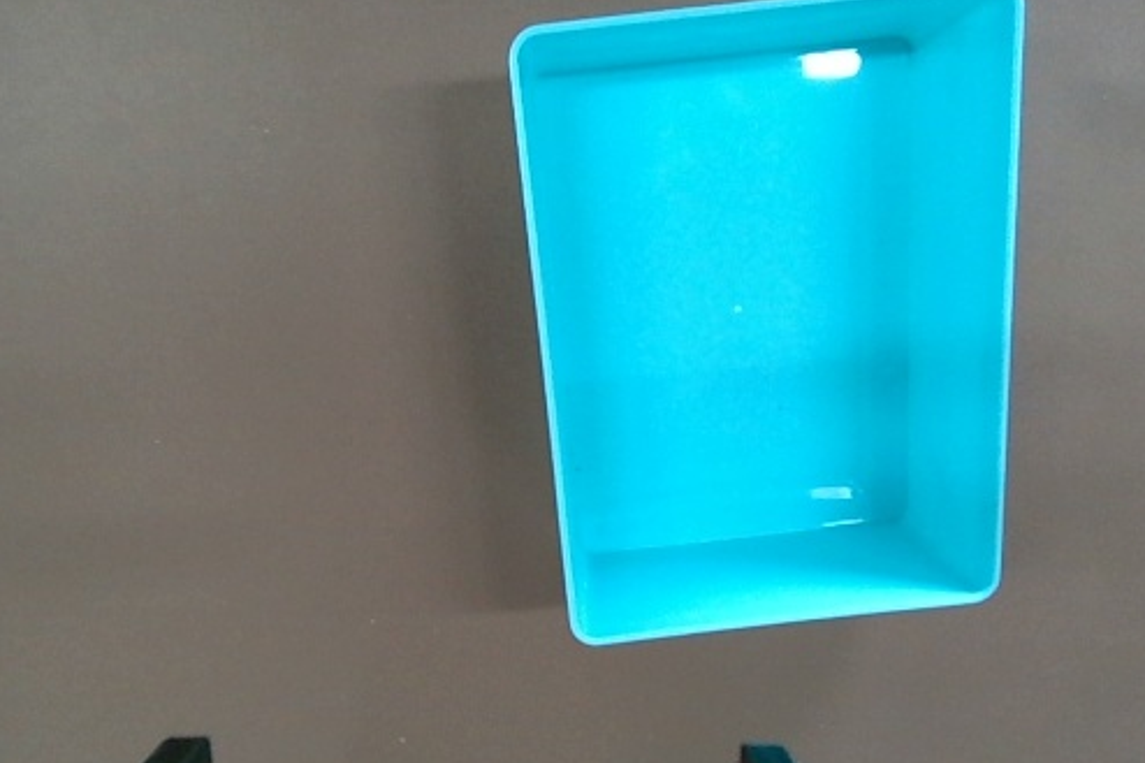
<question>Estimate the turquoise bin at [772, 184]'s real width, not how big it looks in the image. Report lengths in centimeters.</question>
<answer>25.9 centimeters.</answer>
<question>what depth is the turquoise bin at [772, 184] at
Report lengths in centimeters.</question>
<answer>53.0 centimeters.</answer>
